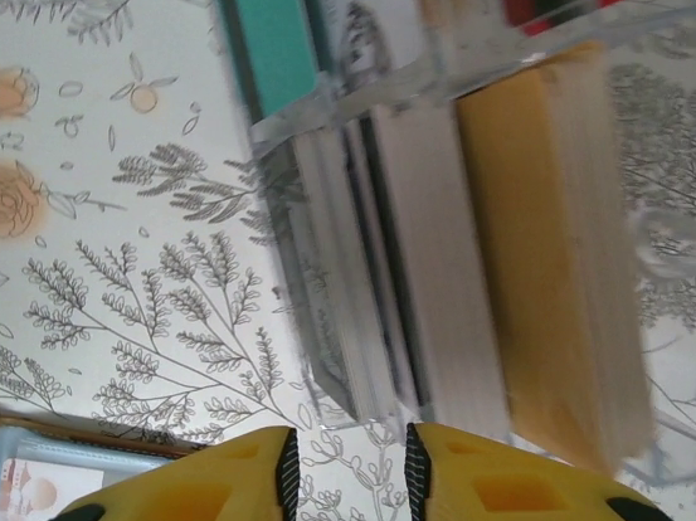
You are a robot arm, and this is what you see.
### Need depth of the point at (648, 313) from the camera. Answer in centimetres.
approx. 20.8 centimetres

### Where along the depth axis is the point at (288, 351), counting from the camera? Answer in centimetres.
approx. 19.5 centimetres

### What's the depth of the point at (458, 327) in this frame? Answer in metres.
approx. 0.122 metres

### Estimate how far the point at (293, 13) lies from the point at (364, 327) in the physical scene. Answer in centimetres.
approx. 9.2 centimetres

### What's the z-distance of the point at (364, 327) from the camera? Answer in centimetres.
approx. 13.7 centimetres

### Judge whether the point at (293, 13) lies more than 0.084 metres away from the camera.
yes

